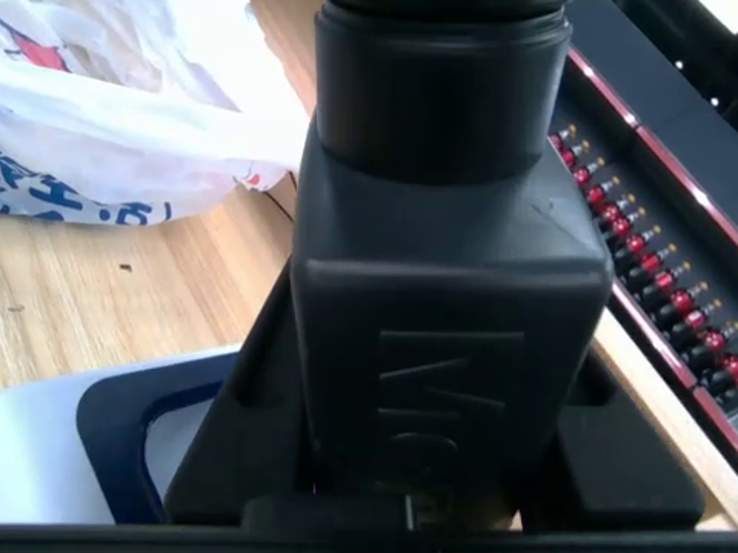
Give me the range from the camera to pixel x=86, y=96. Report lengths in mm. Answer in JSON. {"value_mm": 166}
Distance of pixel x=88, y=343 from camera < 350 mm? Answer in JSON. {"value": true}
What's the camera's distance to pixel x=663, y=162? Report lengths in mm. Answer in JSON. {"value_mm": 1607}
Guess how far pixel x=354, y=171 is from the lens. Report lengths in mm. Answer in JSON. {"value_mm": 62}
What depth would a depth sensor at the camera report for pixel x=246, y=102? Report lengths in mm. Answer in JSON. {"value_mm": 307}
I'm checking: pixel x=23, y=48 further than 200 mm from the camera? Answer in JSON. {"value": true}
What is the distance between the camera and pixel x=116, y=264? Report lengths in mm. Answer in JSON. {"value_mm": 231}
